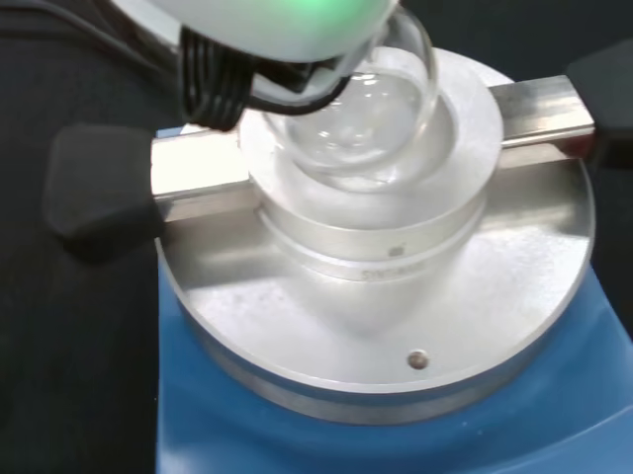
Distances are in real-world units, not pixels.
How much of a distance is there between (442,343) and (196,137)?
9.6 centimetres

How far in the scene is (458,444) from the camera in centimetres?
18.7

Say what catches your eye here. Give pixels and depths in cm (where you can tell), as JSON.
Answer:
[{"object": "metal bowl block", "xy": [381, 222], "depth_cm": 16.4}, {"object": "clear round-bottom flask", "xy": [368, 111]}]

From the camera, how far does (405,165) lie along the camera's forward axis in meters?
0.176

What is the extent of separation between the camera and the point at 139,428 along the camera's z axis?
25.1cm

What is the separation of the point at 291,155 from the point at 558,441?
0.387 ft

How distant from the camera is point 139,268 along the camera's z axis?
29.4 cm

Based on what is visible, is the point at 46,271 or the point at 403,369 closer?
the point at 403,369

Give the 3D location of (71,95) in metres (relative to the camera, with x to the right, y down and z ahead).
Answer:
(-0.148, -0.086, 0.366)

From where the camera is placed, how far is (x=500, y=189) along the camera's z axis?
196 mm

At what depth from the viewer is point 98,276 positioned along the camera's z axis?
292 mm

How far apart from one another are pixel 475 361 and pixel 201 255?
8.7cm

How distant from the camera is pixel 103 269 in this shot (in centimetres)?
29.4

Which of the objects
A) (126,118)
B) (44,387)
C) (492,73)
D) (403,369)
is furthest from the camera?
(126,118)

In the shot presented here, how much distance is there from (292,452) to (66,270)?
6.47 inches

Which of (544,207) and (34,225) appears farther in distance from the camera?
(34,225)

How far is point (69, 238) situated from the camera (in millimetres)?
168

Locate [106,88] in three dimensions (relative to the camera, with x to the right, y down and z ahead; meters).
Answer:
(-0.129, -0.091, 0.369)
